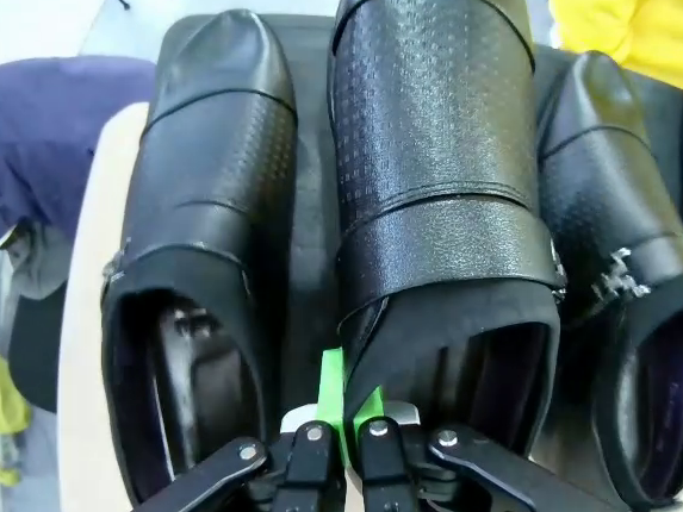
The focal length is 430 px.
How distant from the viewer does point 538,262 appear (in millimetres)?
112

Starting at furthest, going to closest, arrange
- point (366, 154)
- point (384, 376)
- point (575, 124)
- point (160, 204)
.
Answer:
point (575, 124) → point (160, 204) → point (366, 154) → point (384, 376)

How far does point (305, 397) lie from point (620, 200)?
0.199 meters

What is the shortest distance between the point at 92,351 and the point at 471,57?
0.325 metres

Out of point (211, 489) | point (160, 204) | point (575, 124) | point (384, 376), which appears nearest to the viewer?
point (211, 489)

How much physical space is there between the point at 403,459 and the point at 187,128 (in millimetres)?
168

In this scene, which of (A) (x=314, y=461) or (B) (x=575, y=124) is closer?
(A) (x=314, y=461)

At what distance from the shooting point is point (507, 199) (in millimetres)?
117

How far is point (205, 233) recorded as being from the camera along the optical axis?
148 millimetres

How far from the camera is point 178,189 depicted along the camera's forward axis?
0.166 m

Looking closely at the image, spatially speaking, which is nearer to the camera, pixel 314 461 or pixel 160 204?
pixel 314 461

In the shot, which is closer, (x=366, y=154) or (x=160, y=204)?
(x=366, y=154)

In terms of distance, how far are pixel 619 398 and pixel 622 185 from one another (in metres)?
0.108

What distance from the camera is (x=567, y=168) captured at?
0.700ft

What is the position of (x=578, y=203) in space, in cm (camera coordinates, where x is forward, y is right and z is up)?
(20.3, 12.4, 2.8)

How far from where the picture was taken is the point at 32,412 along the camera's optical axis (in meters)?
1.046

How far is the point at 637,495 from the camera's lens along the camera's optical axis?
142 mm

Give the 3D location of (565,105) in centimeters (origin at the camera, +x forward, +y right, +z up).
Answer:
(22.3, 13.3, 9.0)

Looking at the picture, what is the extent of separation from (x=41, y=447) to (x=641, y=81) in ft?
5.254

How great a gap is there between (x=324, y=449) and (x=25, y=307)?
0.944m

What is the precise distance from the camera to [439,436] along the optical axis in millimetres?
101

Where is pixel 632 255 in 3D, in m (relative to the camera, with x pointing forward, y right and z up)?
(0.170, 0.135, 0.000)

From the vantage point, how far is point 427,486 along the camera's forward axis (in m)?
0.097
